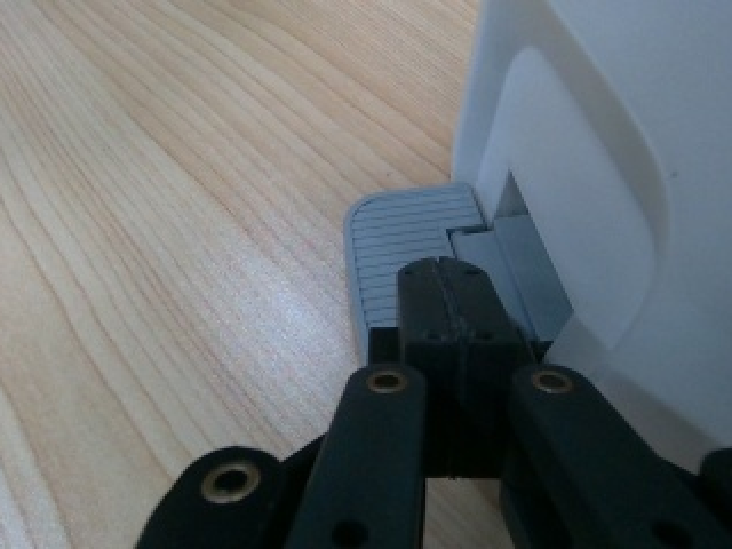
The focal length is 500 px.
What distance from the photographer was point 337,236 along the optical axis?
146mm

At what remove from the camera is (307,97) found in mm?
185

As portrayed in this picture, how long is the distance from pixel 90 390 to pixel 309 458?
7.4 centimetres

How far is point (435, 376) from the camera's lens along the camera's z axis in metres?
0.076

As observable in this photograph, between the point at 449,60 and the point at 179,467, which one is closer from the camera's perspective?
the point at 179,467

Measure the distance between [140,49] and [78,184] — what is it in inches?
3.00

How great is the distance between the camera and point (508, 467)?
0.238 ft

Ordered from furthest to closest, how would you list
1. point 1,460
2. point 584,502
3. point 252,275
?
point 252,275 → point 1,460 → point 584,502

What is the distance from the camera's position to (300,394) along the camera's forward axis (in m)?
0.117

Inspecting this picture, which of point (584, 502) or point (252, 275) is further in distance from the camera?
point (252, 275)

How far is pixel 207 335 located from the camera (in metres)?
0.125

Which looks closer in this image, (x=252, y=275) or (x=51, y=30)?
(x=252, y=275)

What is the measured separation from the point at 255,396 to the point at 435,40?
0.173 m

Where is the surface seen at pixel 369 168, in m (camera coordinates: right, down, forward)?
(0.001, -0.035, 0.164)

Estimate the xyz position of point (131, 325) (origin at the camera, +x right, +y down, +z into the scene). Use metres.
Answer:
(-0.057, 0.013, 0.125)

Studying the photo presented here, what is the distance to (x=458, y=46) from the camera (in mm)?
213

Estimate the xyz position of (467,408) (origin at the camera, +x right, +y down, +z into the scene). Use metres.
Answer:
(0.016, 0.020, 0.075)

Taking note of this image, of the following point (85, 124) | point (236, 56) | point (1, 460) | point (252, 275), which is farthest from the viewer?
point (236, 56)

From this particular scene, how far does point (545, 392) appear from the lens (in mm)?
66

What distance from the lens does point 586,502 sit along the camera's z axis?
48 millimetres

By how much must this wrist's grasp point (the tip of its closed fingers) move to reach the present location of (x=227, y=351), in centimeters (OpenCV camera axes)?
(-4.9, 1.2, 1.1)

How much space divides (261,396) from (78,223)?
0.251ft

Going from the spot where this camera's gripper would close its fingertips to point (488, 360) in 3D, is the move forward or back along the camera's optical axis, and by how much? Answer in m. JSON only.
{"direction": "back", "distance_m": 0.037}

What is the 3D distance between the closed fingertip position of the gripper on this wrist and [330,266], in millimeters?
38

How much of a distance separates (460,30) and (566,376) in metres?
0.199

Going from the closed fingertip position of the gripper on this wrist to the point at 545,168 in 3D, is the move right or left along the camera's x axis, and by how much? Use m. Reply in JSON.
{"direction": "right", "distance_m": 0.021}
